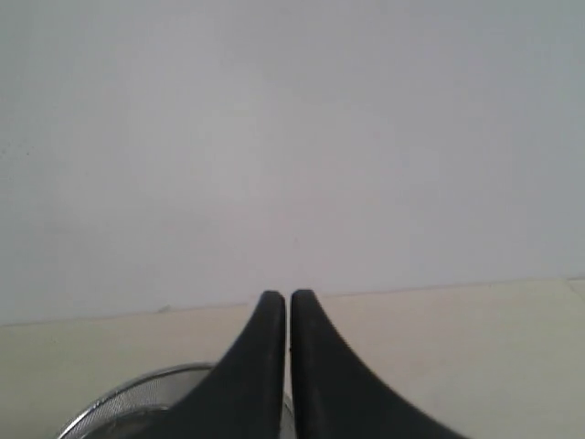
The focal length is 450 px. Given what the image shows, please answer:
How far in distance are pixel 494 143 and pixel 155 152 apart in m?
0.45

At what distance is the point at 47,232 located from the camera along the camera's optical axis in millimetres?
651

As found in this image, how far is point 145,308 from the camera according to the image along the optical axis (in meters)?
0.69

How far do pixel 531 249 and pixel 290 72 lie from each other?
417 mm

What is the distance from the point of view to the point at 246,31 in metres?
0.55

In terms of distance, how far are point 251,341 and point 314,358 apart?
14 millimetres

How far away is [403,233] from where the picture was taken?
0.64 metres

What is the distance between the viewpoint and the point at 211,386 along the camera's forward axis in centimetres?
7.3

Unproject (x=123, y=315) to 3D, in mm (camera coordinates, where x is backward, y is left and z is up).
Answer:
(-699, 258, -179)

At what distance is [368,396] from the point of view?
7.0cm

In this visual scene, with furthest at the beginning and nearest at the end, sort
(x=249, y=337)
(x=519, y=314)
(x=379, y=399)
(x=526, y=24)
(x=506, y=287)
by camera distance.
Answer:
1. (x=506, y=287)
2. (x=519, y=314)
3. (x=526, y=24)
4. (x=249, y=337)
5. (x=379, y=399)

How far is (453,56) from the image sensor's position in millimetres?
555

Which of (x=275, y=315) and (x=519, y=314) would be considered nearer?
(x=275, y=315)

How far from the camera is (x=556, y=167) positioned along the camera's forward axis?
59.8cm

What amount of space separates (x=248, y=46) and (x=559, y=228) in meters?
0.49

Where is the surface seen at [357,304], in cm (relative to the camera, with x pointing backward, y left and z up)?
(-66.2, -9.7, -15.3)

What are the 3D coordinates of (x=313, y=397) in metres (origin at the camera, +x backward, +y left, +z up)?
(-0.070, -0.003, -0.031)

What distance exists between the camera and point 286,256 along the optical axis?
65.6 centimetres

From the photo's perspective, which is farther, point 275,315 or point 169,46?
point 169,46

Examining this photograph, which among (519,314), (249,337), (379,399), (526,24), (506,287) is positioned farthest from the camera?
(506,287)

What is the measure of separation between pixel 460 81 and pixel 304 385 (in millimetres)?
560

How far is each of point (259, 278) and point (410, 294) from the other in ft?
0.74

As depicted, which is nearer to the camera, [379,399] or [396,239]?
[379,399]
